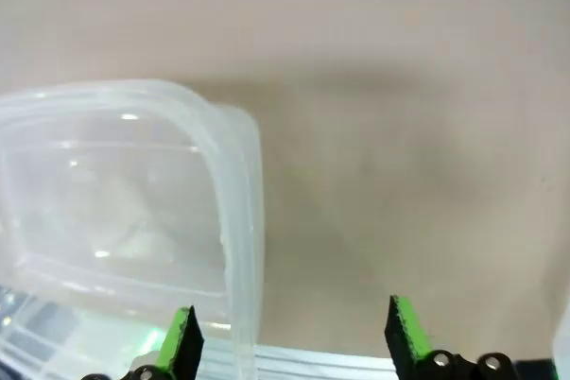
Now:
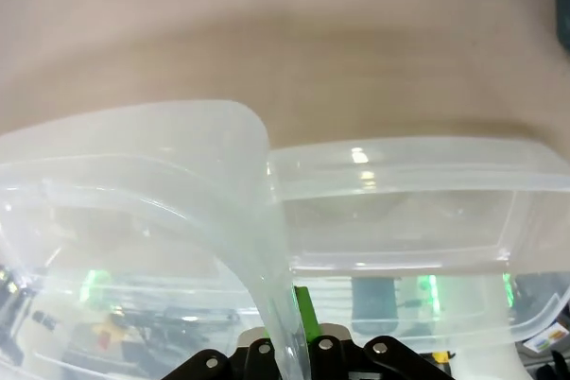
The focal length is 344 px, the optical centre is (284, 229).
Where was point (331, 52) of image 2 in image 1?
out of view
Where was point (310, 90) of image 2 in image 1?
out of view
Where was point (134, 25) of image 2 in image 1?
out of view
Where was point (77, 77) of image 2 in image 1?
out of view
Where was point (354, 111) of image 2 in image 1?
out of view
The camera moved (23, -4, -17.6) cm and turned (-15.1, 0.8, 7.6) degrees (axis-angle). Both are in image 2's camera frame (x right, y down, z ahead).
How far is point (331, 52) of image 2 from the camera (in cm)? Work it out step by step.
In image 1: out of view, so can't triangulate
Estimated depth ≈ 23.8 cm
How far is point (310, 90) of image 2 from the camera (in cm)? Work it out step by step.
In image 1: out of view, so can't triangulate
Estimated depth ≈ 26.1 cm
